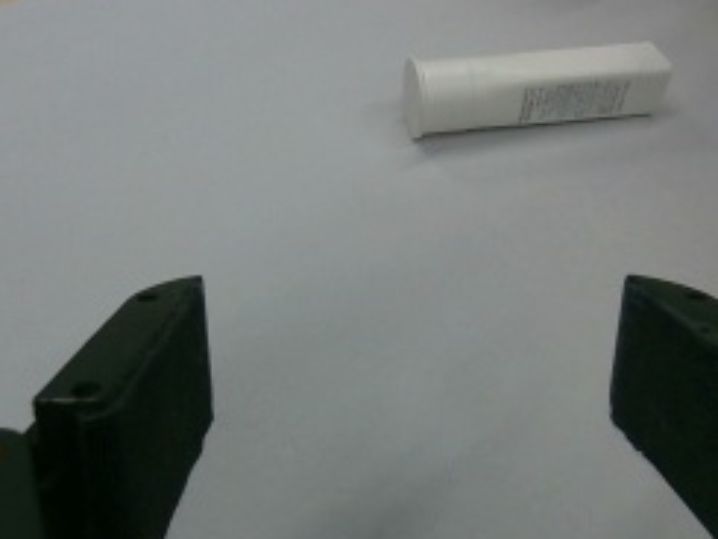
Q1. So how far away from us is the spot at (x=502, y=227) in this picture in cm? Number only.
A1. 19.7

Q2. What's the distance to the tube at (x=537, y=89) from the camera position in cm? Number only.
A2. 21.3

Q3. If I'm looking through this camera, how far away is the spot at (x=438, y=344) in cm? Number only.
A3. 16.9

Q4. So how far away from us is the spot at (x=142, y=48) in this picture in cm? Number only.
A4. 27.6

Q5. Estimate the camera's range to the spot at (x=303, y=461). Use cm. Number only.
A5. 14.8

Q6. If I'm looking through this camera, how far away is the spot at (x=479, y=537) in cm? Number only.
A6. 13.5

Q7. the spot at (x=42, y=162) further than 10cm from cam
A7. Yes.

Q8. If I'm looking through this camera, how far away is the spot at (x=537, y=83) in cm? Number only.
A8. 21.2

